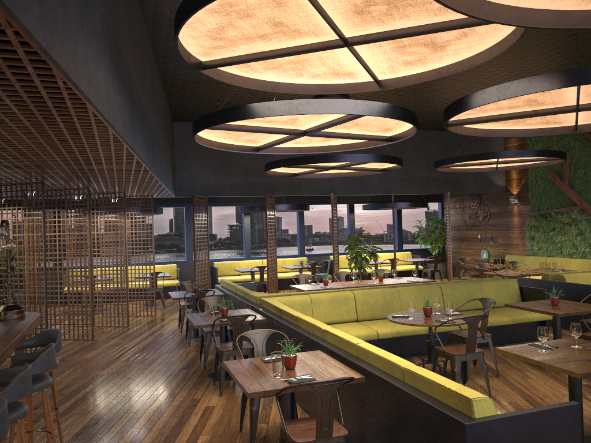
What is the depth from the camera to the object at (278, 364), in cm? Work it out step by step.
Edge pixels: (276, 351), (279, 378)
Actual size across the view ≈ 20.4 cm
Apparent size = √((279 - 276)² + (378 - 351)²) = 27 px
Focal length ≈ 510 px
Depth = focal length × actual size / apparent size = 510 × 20.4 / 27 = 385.3 cm
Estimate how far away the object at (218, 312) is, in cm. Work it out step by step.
Edge pixels: (207, 312), (228, 313)
Actual size across the view ≈ 27.8 cm
Apparent size = √((228 - 207)² + (313 - 312)²) = 21 px
Depth = focal length × actual size / apparent size = 510 × 27.8 / 21 = 675.1 cm
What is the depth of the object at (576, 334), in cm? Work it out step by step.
Edge pixels: (575, 322), (577, 348)
Actual size across the view ≈ 22.9 cm
Apparent size = √((577 - 575)² + (348 - 322)²) = 26 px
Depth = focal length × actual size / apparent size = 510 × 22.9 / 26 = 449.2 cm
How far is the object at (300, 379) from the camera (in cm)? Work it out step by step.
Edge pixels: (282, 379), (315, 380)
Actual size across the view ≈ 24.2 cm
Apparent size = √((315 - 282)² + (380 - 379)²) = 33 px
Depth = focal length × actual size / apparent size = 510 × 24.2 / 33 = 374.0 cm
